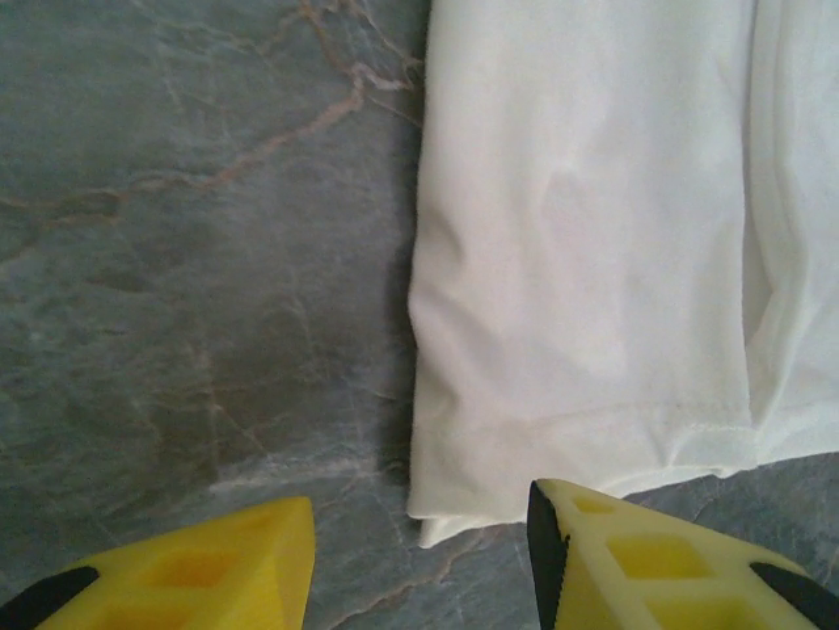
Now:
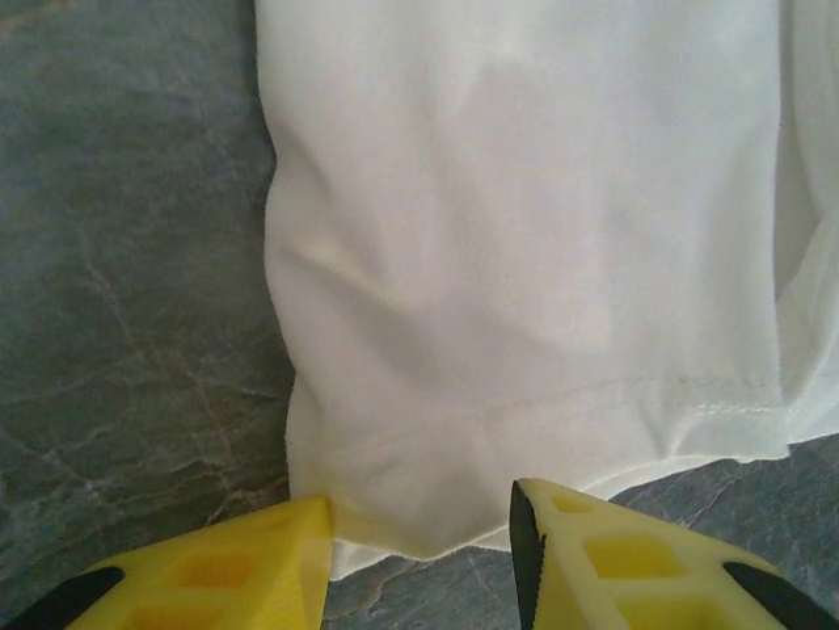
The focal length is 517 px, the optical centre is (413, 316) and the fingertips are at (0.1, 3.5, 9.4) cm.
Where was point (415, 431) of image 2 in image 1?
[493, 431]
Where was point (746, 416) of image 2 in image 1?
[726, 433]
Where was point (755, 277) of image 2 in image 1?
[728, 330]
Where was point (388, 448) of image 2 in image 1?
[474, 442]
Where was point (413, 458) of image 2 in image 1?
[489, 452]
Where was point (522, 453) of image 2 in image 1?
[562, 455]
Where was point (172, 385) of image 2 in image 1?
[332, 385]
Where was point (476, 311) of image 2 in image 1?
[539, 344]
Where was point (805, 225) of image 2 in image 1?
[762, 293]
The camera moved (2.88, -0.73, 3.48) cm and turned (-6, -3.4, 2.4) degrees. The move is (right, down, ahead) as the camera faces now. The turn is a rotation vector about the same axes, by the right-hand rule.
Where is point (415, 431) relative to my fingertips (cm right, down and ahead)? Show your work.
In image 1: (493, 431)
Lens distortion: small
Without the rotation = (493, 431) rotated by (6, 3.4, -2.4) degrees = (527, 372)
Shift in x = 527 - 415 = 112 px
Pixels from centre = 527 - 413 = 114 px
Depth = (focal length · move right - pixels from centre · move ahead) / shift = (517 · 2.88 - 114 · 3.48) / 112 = (1488.96 - 396.72) / 112 = 1092.24 / 112 = 9.8 cm
Right of the camera = (x - centre x) · depth / focal length = (415 - 413) · 9.8 / 517 = 0.0 cm
Down from the camera = (y - centre y) · depth / focal length = (431 - 316) · 9.8 / 517 = 2.2 cm
Offset = (right, down, depth) - fingertips = (0.0, 2.2, 9.8) - (0.1, 3.5, 9.4) = (-0.1, -1.3, 0.4) cm
Between the fingers? maybe
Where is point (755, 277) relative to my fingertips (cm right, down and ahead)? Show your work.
In image 1: (728, 330)
Lens distortion: small
Without the rotation = (728, 330) rotated by (6, 3.4, -2.4) degrees = (772, 261)
Shift in x = 772 - 755 = 17 px
Pixels from centre = 772 - 413 = 359 px
Depth = (focal length · move right - pixels from centre · move ahead) / shift = (517 · 2.88 - 359 · 3.48) / 17 = (1488.96 - 1249.32) / 17 = 239.64 / 17 = 14.1 cm
Right of the camera ≈ 9.5 cm
Down from the camera ≈ -1.1 cm
Offset = (right, down, depth) - fingertips = (9.5, -1.1, 14.1) - (0.1, 3.5, 9.4) = (9.4, -4.6, 4.7) cm
Between the fingers? no
